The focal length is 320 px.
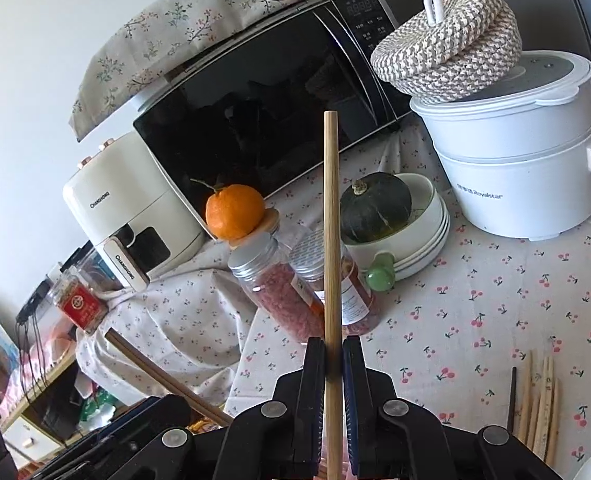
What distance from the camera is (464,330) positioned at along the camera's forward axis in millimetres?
279

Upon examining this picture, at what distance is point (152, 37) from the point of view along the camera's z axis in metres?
0.380

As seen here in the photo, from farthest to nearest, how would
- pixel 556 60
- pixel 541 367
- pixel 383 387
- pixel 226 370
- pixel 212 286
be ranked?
1. pixel 226 370
2. pixel 212 286
3. pixel 556 60
4. pixel 541 367
5. pixel 383 387

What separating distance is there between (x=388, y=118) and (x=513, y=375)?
436mm

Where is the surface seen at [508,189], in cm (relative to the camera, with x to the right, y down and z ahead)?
(21.4, -5.6, 27.3)

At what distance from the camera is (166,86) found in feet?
1.404

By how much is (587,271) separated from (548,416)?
0.165 metres

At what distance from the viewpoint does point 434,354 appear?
280 mm

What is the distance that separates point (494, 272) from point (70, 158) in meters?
1.007

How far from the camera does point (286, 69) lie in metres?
0.454

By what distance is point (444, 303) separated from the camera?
32.0 centimetres

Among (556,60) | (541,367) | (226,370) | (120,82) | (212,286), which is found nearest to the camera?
(541,367)

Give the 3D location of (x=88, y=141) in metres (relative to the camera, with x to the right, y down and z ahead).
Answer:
(-0.580, -0.277, 0.730)

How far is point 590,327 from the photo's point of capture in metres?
0.188

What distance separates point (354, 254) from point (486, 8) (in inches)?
11.67

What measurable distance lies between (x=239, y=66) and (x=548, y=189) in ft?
1.460

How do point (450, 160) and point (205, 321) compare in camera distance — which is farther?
point (205, 321)

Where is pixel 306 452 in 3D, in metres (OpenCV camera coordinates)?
(0.001, 0.052, 0.067)

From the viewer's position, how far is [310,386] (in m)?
0.091

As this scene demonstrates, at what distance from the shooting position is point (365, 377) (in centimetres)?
9.2

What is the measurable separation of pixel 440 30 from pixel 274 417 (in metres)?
0.293

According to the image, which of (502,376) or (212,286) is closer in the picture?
(502,376)

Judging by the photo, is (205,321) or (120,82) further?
(205,321)
